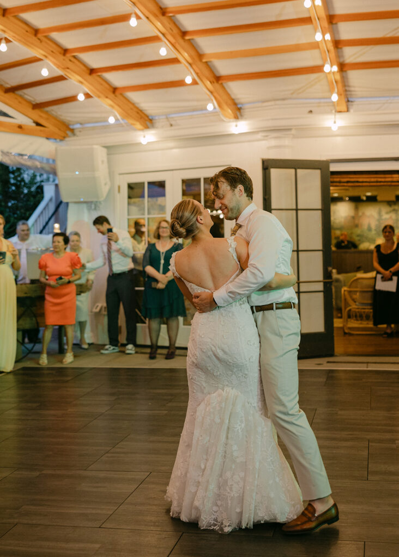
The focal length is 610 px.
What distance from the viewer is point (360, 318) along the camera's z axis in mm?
10070

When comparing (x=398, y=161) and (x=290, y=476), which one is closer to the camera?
(x=290, y=476)

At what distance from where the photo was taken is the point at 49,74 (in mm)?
7035

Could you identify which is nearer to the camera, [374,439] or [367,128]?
[374,439]

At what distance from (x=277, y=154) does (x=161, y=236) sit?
68.3 inches

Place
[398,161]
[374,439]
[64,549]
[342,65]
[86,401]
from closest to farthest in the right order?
[64,549] → [374,439] → [86,401] → [342,65] → [398,161]

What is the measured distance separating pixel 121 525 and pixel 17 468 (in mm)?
1115

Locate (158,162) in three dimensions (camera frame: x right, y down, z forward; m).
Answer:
(-0.54, -1.54, 8.09)

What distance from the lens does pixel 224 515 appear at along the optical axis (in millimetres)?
2674

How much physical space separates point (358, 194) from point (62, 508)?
12601 millimetres

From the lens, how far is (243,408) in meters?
2.71

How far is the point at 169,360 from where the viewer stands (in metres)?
7.18

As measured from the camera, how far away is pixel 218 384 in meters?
2.79

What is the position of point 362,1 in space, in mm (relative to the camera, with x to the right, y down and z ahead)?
(1371, -2336, 5125)

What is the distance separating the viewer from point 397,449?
12.2 ft

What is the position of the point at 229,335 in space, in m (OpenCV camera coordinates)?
(0.13, 0.26, 2.72)

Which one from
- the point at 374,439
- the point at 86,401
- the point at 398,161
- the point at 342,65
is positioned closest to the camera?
the point at 374,439

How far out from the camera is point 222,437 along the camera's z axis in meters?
2.68

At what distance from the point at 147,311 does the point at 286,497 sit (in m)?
4.69

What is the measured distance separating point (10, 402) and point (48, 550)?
2.92 metres

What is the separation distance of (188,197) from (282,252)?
5323 millimetres

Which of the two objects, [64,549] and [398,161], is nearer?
[64,549]

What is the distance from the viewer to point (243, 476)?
2650mm
